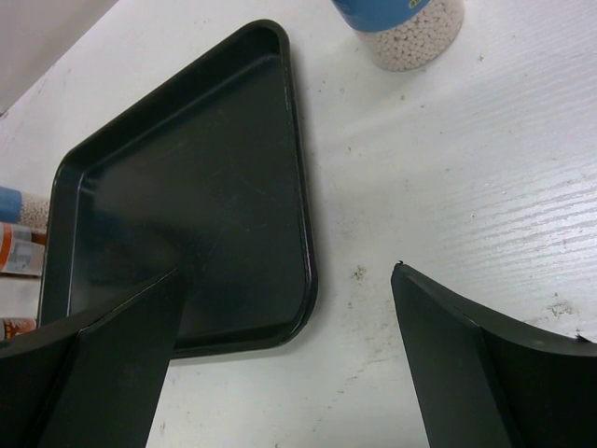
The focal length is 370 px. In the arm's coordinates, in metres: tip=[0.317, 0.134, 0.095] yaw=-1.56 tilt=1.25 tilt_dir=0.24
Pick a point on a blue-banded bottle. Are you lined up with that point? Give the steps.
Blue-banded bottle: pixel (401, 23)
Where the gripper would land if lowered straight down: (367, 293)
Error right in the picture ≈ 0.050 m
Error up in the picture ≈ 0.127 m
Picture right, in the arm's axes = (cos(yaw), sin(yaw)) = (cos(-1.56), sin(-1.56)) = (0.011, -1.000)
Picture up, in the arm's axes = (-sin(yaw), cos(yaw)) = (1.000, 0.011)
Move = error right * picture right + error up * picture up = 0.050 * (0.011, -1.000) + 0.127 * (1.000, 0.011) = (0.128, -0.049) m
New position = tip + move = (0.317, 0.134) + (0.128, -0.049) = (0.445, 0.085) m
Distance to move = sqrt(0.128^2 + (-0.049)^2) = 0.137 m
Lined up (within 0.02 m)? 0.137 >= 0.02, so no
